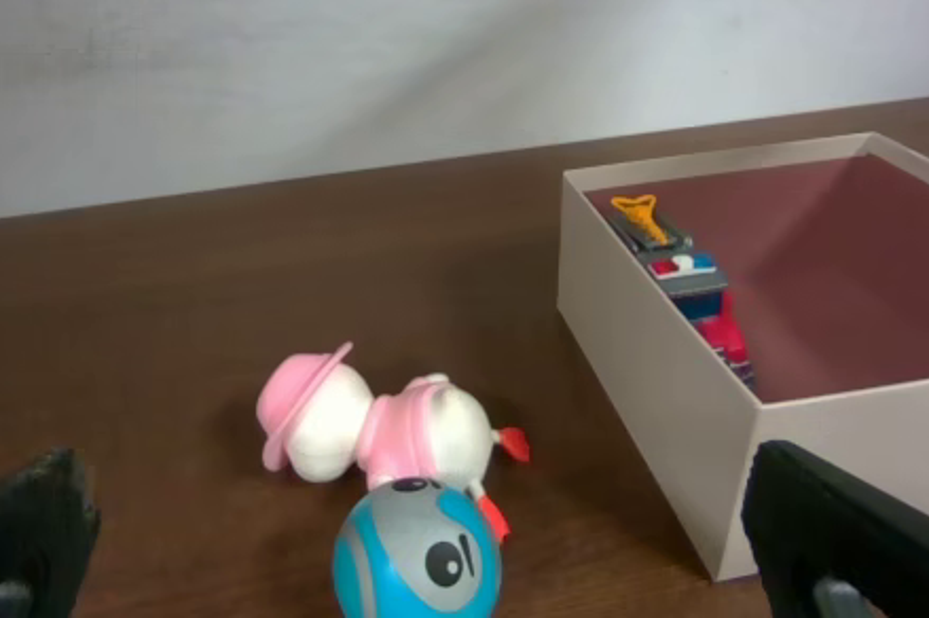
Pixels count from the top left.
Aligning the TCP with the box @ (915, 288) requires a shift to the right.
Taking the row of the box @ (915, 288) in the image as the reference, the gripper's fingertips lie below it.
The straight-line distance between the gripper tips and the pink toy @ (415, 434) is 0.195 m.
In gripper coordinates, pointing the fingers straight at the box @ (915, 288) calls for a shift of 0.268 m right and 0.117 m down.
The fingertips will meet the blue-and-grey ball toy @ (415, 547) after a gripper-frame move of 0.003 m left, 0.113 m down and 0.083 m forward.
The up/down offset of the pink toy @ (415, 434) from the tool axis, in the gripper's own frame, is 0.126 m down.
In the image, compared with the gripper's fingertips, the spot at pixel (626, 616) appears lower.
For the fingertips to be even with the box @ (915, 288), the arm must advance 0.253 m.
